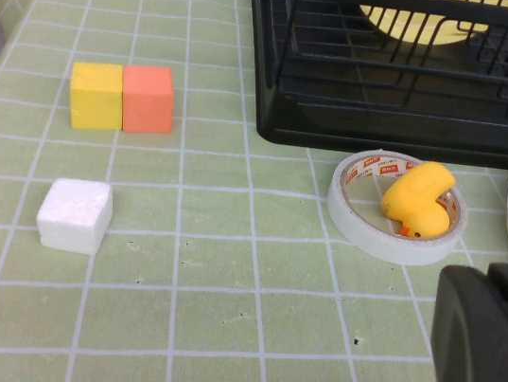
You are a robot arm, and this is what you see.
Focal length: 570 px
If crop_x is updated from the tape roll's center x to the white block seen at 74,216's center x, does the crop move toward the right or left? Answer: left
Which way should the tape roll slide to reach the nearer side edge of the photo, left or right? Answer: right
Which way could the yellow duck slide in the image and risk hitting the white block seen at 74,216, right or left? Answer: left
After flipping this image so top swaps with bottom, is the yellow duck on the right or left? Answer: right
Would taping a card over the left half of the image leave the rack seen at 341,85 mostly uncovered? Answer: yes
